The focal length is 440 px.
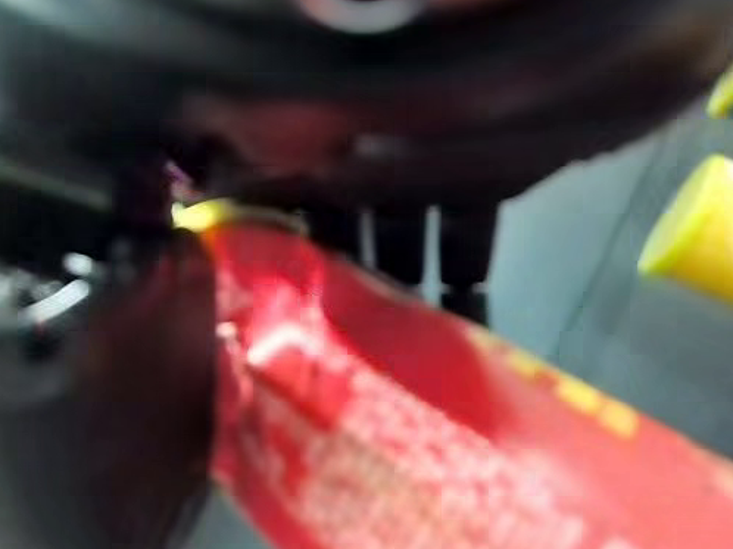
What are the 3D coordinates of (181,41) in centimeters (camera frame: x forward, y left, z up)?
(4.7, 1.8, 2.3)

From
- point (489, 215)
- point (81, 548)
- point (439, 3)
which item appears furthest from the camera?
point (489, 215)

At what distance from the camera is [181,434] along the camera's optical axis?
75 mm

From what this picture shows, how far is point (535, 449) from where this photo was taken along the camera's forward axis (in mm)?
69

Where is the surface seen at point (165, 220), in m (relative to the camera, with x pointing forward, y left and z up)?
(0.064, 0.028, 0.007)

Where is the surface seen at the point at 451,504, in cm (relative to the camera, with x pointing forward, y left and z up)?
(6.9, -1.4, -3.7)

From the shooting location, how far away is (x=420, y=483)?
72 mm

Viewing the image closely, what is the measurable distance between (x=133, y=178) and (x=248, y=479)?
0.060 m

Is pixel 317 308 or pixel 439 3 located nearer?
pixel 439 3

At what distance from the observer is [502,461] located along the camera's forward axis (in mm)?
69

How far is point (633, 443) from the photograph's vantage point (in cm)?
6.9

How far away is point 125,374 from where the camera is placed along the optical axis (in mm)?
62

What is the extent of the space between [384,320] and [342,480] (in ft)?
0.100

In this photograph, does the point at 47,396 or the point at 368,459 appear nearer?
the point at 47,396

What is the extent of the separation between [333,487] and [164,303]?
0.141 feet

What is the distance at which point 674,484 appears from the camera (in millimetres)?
64

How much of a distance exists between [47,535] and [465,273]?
0.334 feet

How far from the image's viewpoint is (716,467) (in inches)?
2.68

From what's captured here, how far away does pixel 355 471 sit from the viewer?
77 millimetres

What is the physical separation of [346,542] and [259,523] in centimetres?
2.1

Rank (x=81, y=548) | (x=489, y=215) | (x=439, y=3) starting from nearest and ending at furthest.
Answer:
(x=439, y=3), (x=81, y=548), (x=489, y=215)

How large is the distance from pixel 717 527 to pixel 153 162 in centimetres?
9.3
